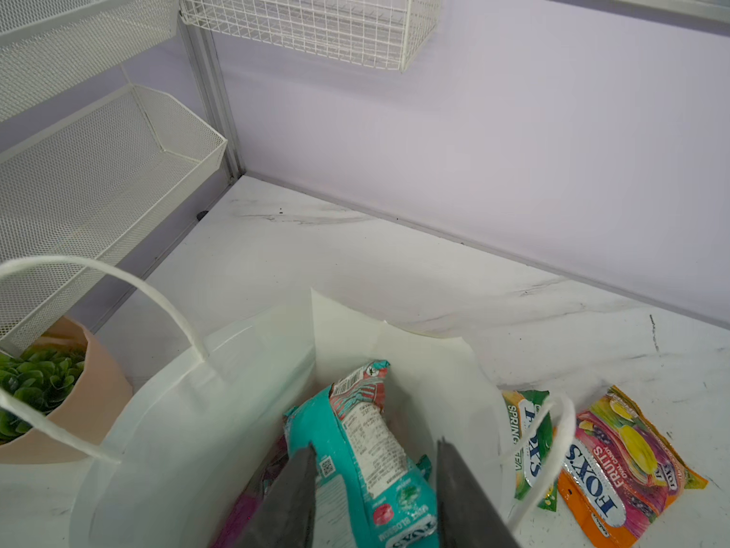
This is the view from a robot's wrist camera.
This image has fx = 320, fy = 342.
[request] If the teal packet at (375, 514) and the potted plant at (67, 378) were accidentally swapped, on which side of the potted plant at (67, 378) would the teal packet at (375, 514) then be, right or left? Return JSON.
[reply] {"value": "left"}
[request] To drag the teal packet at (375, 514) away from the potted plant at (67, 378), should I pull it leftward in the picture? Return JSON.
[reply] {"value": "no"}
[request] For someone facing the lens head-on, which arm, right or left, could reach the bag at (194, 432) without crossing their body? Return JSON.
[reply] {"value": "right"}
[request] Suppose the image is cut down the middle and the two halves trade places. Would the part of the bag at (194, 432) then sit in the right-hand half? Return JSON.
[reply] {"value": "yes"}
